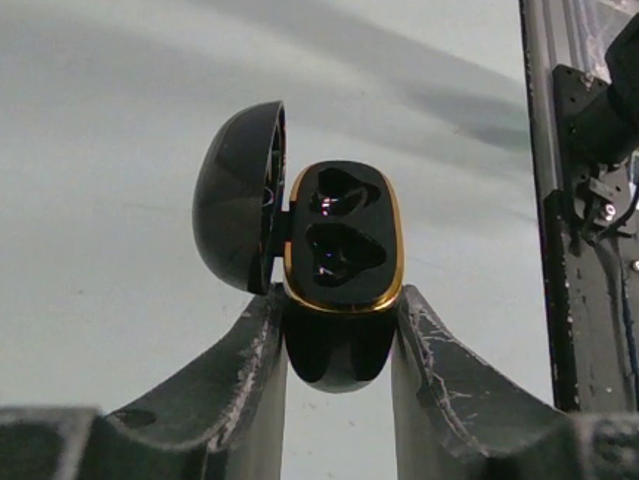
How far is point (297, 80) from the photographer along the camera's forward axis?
21.46 inches

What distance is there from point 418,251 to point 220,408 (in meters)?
0.429

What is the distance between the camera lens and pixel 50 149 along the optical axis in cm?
44.3

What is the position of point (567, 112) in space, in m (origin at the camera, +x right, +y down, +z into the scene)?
(0.249, -0.127, 0.620)

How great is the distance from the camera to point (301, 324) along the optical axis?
11.8 centimetres

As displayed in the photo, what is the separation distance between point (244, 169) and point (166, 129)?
0.373m

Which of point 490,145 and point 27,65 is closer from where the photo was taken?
point 27,65

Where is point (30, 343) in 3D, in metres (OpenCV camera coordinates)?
(-0.169, 0.060, 0.381)

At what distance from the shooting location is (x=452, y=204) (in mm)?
533

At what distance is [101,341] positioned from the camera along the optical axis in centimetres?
39.4

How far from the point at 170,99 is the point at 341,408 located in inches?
10.42

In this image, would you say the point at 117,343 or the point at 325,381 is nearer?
the point at 325,381

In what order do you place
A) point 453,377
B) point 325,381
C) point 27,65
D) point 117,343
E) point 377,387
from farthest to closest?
point 27,65
point 377,387
point 117,343
point 325,381
point 453,377

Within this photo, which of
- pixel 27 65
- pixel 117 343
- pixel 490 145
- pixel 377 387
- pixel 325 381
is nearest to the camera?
pixel 325 381

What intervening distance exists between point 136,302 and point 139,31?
234mm

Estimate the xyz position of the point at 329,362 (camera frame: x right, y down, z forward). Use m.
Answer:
(0.002, 0.023, 0.120)

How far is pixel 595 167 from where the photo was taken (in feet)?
1.927

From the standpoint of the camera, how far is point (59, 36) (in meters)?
0.491

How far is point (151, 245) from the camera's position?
0.433 metres

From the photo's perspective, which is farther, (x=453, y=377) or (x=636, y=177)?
(x=636, y=177)

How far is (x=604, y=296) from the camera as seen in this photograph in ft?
1.750

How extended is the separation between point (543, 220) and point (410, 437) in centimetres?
50.7

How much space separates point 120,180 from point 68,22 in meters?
0.149
